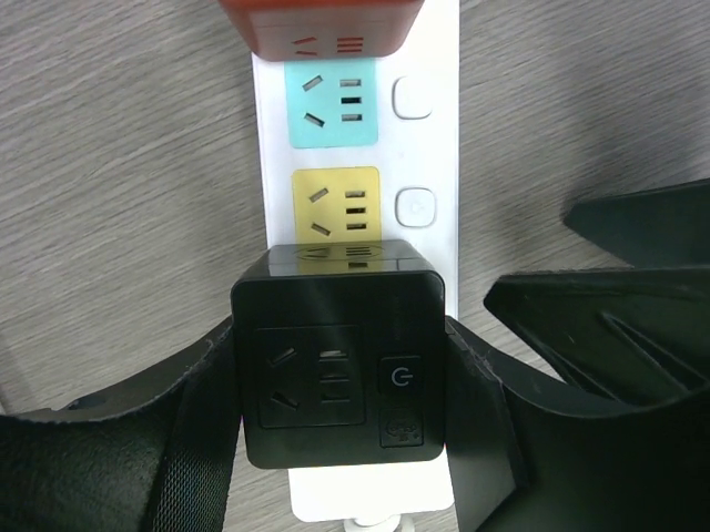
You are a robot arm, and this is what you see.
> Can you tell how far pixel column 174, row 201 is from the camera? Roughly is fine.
Approx. 20cm.
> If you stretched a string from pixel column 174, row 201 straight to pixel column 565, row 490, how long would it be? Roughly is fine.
Approx. 18cm.
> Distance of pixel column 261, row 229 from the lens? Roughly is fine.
Approx. 20cm.
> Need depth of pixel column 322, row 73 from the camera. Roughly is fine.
Approx. 16cm.
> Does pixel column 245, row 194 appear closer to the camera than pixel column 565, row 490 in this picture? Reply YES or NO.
NO.
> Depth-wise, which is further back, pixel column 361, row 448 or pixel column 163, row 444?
Pixel column 361, row 448.
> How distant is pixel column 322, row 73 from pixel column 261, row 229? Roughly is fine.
Approx. 7cm.
